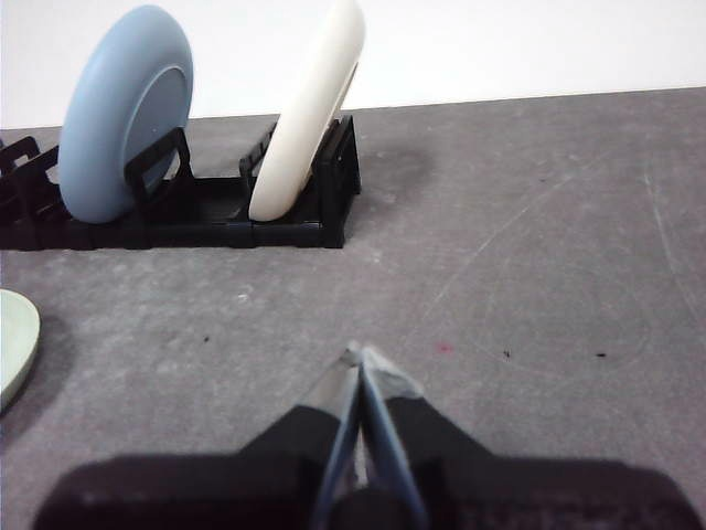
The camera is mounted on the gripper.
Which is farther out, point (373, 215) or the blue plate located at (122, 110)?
point (373, 215)
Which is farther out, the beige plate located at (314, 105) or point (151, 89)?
point (151, 89)
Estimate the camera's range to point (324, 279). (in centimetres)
37.8 cm
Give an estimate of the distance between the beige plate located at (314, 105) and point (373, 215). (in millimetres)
145 mm
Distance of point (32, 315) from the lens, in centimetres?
33.8 cm
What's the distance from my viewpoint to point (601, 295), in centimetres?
32.9 cm
